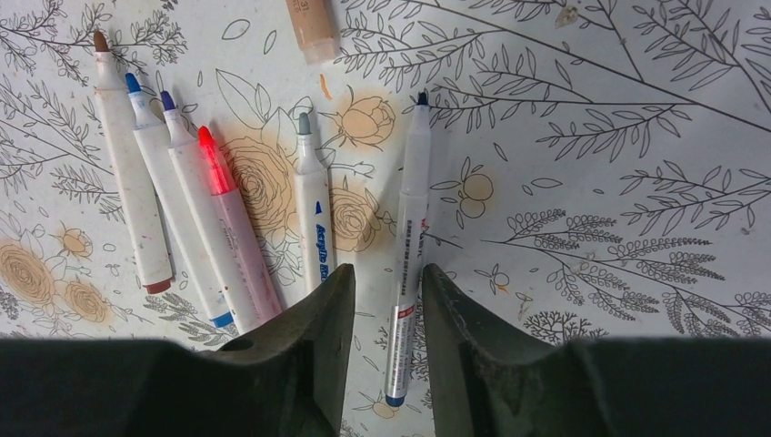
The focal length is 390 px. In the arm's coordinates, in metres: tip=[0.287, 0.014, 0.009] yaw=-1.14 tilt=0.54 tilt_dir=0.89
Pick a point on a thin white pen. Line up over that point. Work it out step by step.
Thin white pen: at (410, 218)
Going straight down, the gripper lands at: (390, 265)
Gap right in the picture ≈ 0.008 m
Gap up in the picture ≈ 0.022 m
Picture right, in the arm's axes = (cos(yaw), sin(yaw)) = (cos(-1.14), sin(-1.14)) = (0.418, -0.909)
Picture up, in the arm's axes = (-sin(yaw), cos(yaw)) = (0.909, 0.418)
Move = gap right × picture right + gap up × picture up = 0.008 × (0.418, -0.909) + 0.022 × (0.909, 0.418) = (0.023, 0.002) m
Goal = tip + move = (0.287, 0.014) + (0.023, 0.002) = (0.310, 0.016) m
Distance to move = √(0.023² + 0.002²) = 0.023 m
Lined up before moving (within 0.02 m)? 0.023 ≥ 0.02, so no
